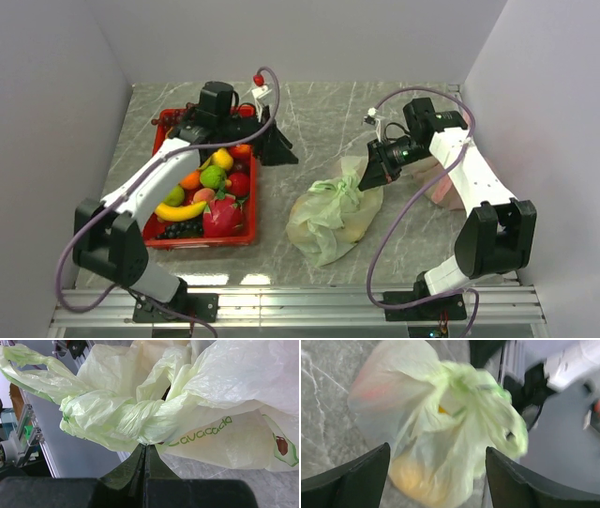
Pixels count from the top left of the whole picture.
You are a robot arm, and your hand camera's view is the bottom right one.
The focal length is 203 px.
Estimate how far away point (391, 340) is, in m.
0.290
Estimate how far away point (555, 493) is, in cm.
6.6
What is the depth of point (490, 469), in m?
0.134
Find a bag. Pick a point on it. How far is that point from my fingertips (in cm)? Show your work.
Where the fingertips would meet: at (437, 450), depth ≈ 14.9 cm
Bag: at (436, 420), depth ≈ 28.9 cm
Ahead = object depth − fingertip depth = 28.9 − 14.9 = 14.0 cm
Right of the fingertips ≈ -0.7 cm
Down from the fingertips ≈ -2.7 cm
Straight-line distance = √(ahead² + right² + down²) = √(14.0² + (-0.7)² + (-2.7)²) = 14.3 cm
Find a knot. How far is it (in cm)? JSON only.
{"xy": [472, 383], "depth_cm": 24.9}
